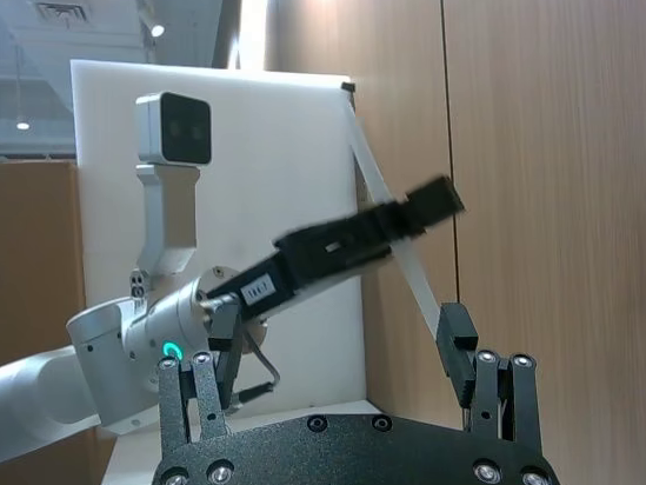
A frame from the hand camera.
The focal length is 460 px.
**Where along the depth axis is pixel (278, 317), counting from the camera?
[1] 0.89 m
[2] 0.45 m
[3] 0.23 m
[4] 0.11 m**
1

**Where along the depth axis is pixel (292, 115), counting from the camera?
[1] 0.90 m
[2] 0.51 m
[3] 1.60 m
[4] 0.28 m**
1

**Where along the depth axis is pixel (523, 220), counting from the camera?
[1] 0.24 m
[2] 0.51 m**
2

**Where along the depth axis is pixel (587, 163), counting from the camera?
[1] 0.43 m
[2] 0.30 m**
1

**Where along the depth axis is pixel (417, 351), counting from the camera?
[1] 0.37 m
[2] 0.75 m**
2

